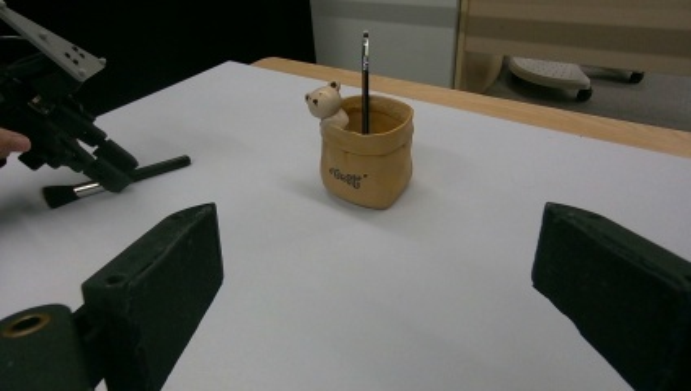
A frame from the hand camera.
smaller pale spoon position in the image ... No smaller pale spoon in view.
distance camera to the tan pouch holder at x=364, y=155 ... 0.279 metres.
